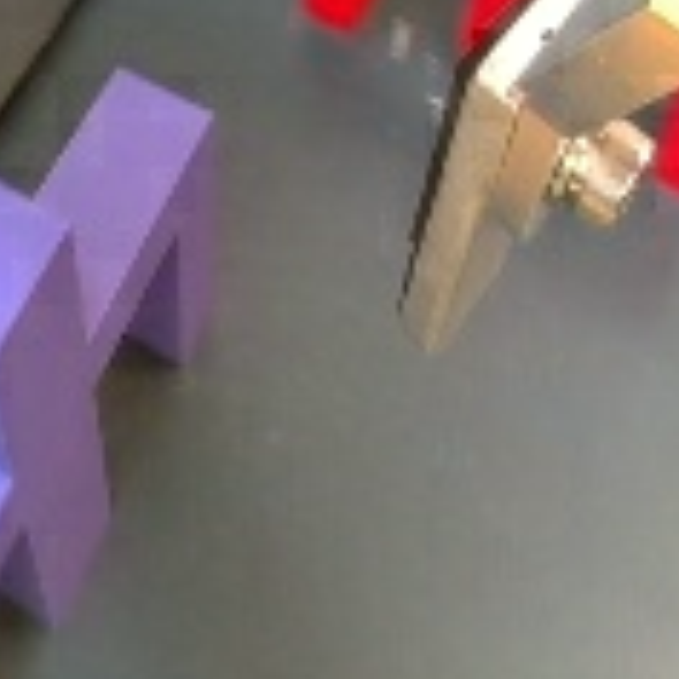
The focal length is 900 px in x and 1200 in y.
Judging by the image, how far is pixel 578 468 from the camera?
0.927 feet

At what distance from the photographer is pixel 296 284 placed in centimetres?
30.0

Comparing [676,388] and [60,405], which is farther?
[676,388]

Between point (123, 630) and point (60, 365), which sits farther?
point (123, 630)

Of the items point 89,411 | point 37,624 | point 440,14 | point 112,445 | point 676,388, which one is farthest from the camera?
point 440,14

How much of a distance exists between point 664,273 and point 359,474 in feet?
0.391

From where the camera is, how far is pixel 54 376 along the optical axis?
0.622 ft

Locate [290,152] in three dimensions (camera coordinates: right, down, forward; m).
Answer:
(-0.018, -0.051, 0.325)

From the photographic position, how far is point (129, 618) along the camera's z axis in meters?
0.245

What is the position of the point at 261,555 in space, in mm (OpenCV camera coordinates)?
(-22, 46, 258)

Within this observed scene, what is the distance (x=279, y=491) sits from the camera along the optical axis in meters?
0.267

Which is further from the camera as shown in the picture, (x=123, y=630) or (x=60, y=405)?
(x=123, y=630)

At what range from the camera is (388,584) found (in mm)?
260

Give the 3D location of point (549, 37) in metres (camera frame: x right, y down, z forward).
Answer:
(0.025, -0.028, 0.116)

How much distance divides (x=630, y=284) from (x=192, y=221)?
0.150m

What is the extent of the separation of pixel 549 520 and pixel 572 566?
1.1 centimetres

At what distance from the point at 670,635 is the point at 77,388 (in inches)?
6.58

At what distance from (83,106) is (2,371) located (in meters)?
0.175

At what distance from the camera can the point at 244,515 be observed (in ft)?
0.861

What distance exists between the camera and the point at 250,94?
1.100ft

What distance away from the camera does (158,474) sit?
0.869ft

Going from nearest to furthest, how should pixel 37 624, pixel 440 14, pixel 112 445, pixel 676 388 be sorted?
pixel 37 624 < pixel 112 445 < pixel 676 388 < pixel 440 14

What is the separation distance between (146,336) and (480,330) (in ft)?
0.348
